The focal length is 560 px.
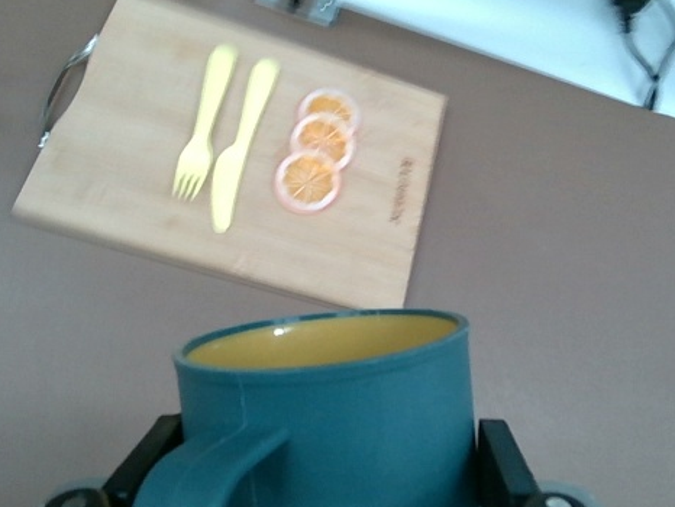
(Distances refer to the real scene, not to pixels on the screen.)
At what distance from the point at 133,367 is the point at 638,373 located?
1.510 ft

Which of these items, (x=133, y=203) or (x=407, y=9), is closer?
(x=133, y=203)

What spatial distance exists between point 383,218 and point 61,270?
0.895 ft

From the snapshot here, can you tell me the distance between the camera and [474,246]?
54.0cm

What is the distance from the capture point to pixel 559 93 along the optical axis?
623 millimetres

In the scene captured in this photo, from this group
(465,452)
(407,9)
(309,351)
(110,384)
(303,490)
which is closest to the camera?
(303,490)

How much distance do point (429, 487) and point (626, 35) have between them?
0.738m

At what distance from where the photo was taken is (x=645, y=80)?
66.3 centimetres

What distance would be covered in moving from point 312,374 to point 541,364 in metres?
0.457

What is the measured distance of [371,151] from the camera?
1.748 feet

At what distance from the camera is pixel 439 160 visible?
1.848 ft

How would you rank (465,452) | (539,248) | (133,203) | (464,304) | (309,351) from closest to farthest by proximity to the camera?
(465,452) → (309,351) → (133,203) → (464,304) → (539,248)

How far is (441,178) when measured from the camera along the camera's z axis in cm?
55.7

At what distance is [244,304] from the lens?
18.98 inches

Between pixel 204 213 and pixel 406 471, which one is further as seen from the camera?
pixel 204 213

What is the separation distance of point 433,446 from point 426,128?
47.0 cm

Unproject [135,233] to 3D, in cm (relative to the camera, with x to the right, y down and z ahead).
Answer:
(-16.5, -1.6, 46.9)

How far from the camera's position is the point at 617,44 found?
677 mm

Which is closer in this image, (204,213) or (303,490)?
(303,490)

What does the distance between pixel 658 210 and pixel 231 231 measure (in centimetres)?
45.9

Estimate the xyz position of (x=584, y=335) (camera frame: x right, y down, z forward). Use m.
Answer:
(0.240, 0.080, 0.533)

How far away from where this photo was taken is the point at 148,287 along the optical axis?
1.548 feet

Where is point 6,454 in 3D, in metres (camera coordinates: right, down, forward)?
(-0.238, 0.144, 0.417)
